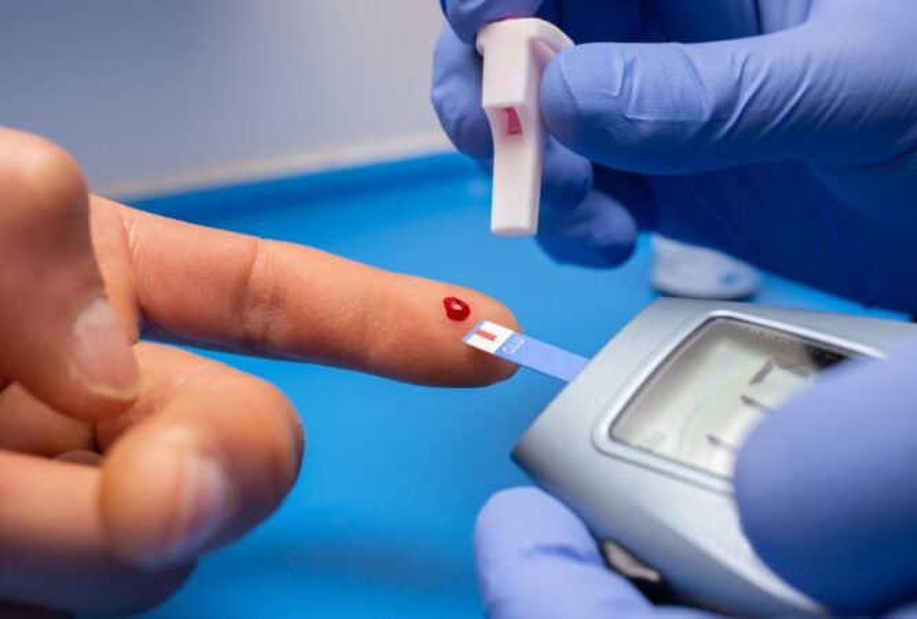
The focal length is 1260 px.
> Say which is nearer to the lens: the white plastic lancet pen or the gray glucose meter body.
the gray glucose meter body
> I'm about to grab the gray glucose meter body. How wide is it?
around 53 mm
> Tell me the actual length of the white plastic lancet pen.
around 39 mm
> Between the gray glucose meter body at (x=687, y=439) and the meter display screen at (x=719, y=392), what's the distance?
around 11 mm
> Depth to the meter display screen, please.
around 199 mm
